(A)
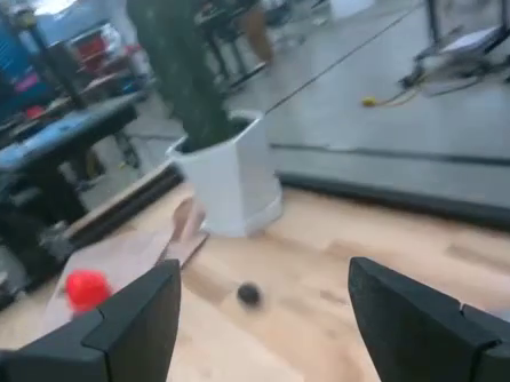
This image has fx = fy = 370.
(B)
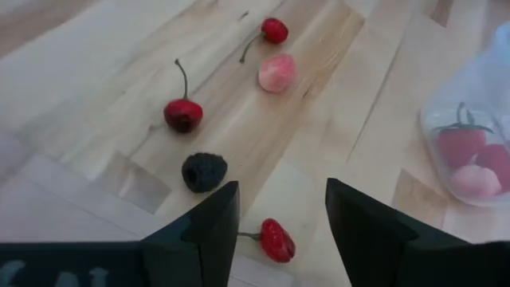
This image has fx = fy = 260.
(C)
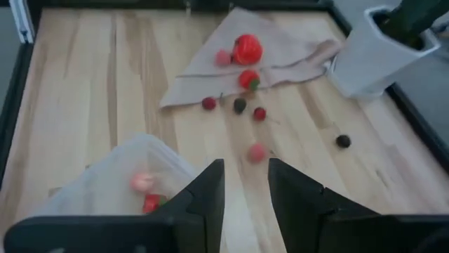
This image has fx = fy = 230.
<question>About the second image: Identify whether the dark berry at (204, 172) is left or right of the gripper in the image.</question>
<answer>Left</answer>
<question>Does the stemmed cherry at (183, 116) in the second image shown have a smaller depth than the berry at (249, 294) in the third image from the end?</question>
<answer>Yes</answer>
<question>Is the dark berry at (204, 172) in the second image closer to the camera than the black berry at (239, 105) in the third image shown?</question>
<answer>Yes</answer>
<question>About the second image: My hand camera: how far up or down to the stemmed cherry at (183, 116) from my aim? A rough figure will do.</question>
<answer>Up: 19 mm</answer>
